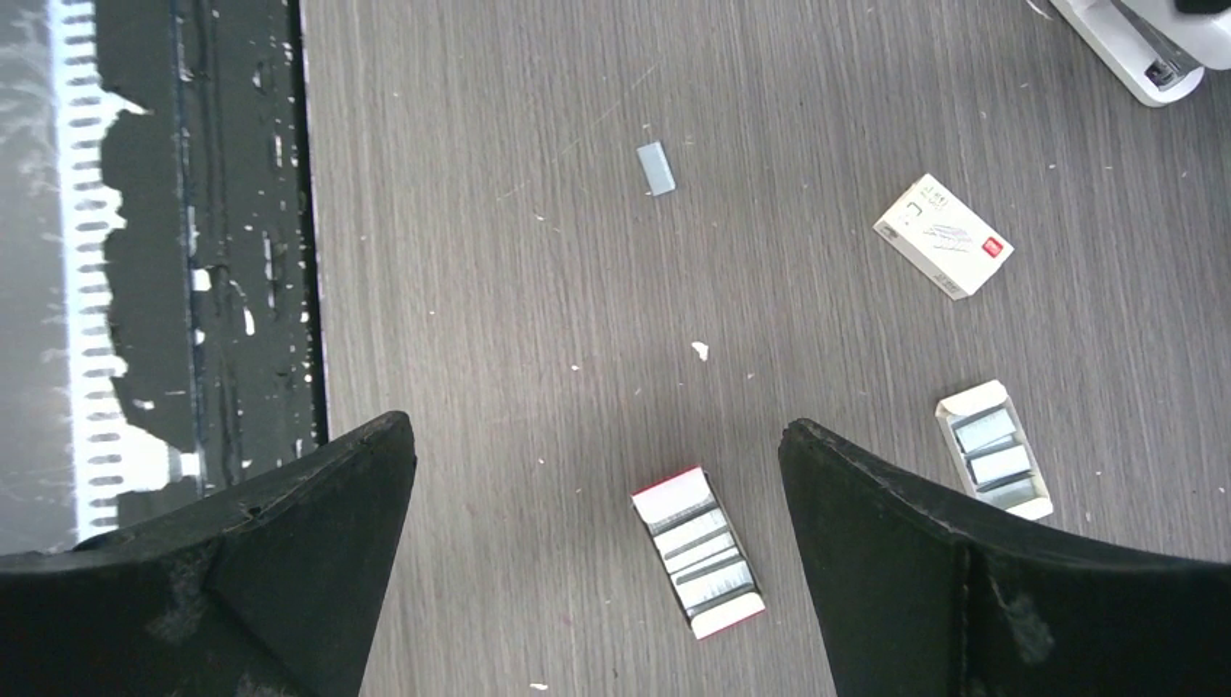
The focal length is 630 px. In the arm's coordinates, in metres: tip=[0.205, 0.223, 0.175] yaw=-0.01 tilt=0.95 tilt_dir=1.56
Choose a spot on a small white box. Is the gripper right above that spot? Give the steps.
Small white box: pixel (929, 225)
Where the gripper would land: (600, 417)
Offset right in the picture ~ 0.154 m
Offset up in the picture ~ 0.090 m
Picture right, in the arm's axes = (cos(yaw), sin(yaw)) = (cos(-0.01), sin(-0.01)) = (1.000, -0.010)
Picture up, in the arm's axes = (-sin(yaw), cos(yaw)) = (0.010, 1.000)
Move = offset right * picture right + offset up * picture up = 0.154 * (1.000, -0.010) + 0.090 * (0.010, 1.000) = (0.155, 0.088) m
Goal = tip + move = (0.205, 0.223) + (0.155, 0.088) = (0.360, 0.311) m
Length of the move = sqrt(0.155**2 + 0.088**2) = 0.178 m
Lined up (within 0.02 m)? 0.178 >= 0.02, so no
